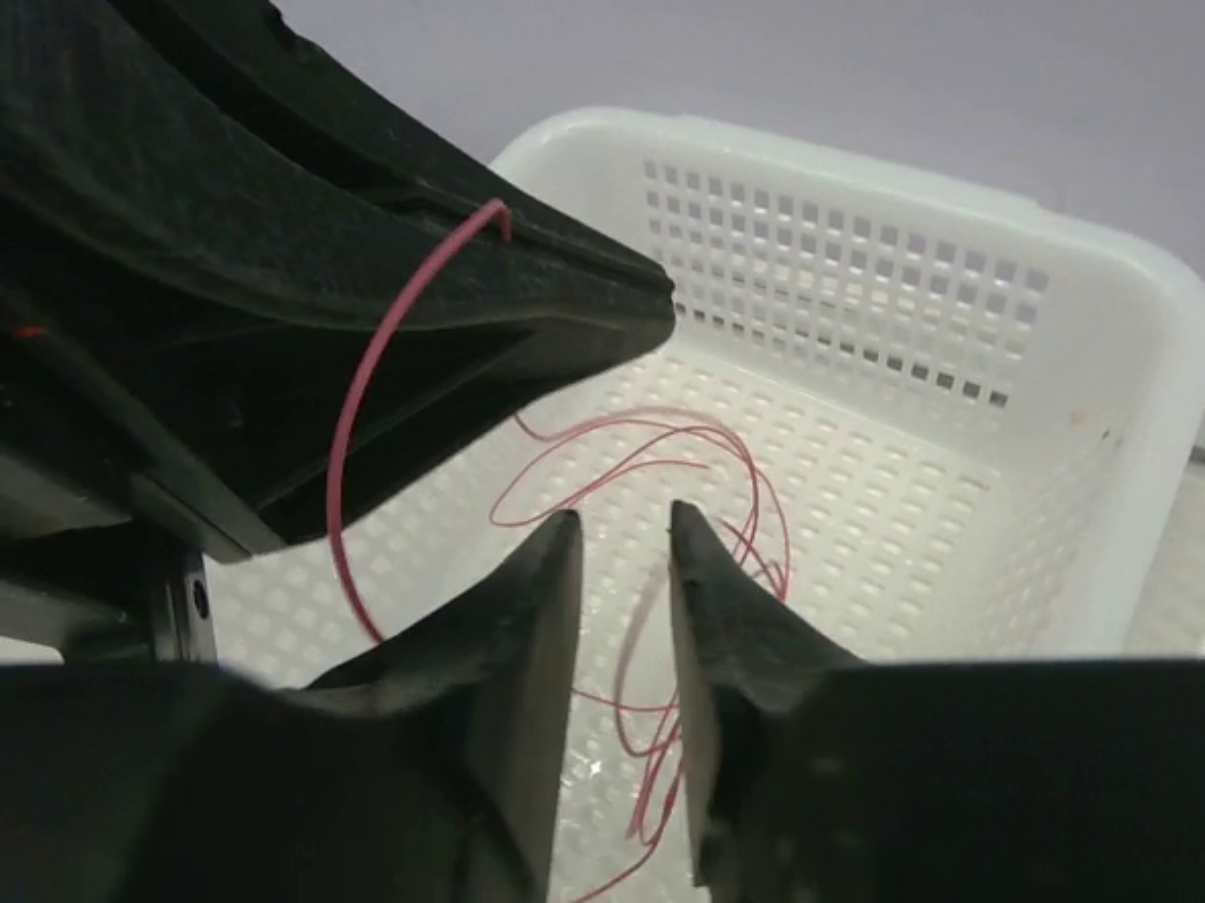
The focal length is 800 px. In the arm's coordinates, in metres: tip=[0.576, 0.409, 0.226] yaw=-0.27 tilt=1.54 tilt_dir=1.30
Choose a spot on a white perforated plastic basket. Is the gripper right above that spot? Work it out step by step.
White perforated plastic basket: pixel (962, 374)
Going straight down, the gripper lands at: (625, 525)
Error right in the image ≈ 0.101 m
Error up in the image ≈ 0.123 m
Image right, in the arm's axes = (cos(yaw), sin(yaw)) = (cos(-0.27), sin(-0.27)) = (0.964, -0.267)
Image up, in the arm's axes = (-sin(yaw), cos(yaw)) = (0.267, 0.964)
Move = error right × image right + error up × image up = 0.101 × (0.964, -0.267) + 0.123 × (0.267, 0.964) = (0.130, 0.092) m
Goal = tip + move = (0.576, 0.409) + (0.130, 0.092) = (0.706, 0.501) m
Length of the move = √(0.130² + 0.092²) = 0.159 m
Lined up (within 0.02 m)? 0.159 ≥ 0.02, so no
